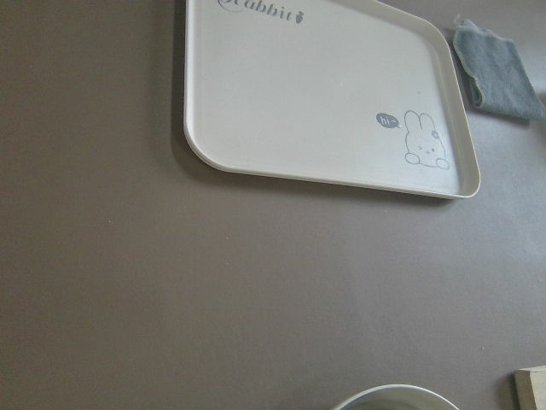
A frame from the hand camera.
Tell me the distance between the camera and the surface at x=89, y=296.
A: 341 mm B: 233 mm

B

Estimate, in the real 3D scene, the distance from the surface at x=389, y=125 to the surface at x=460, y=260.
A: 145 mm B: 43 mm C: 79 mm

A

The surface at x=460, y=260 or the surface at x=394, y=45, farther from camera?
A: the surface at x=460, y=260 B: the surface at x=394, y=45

B

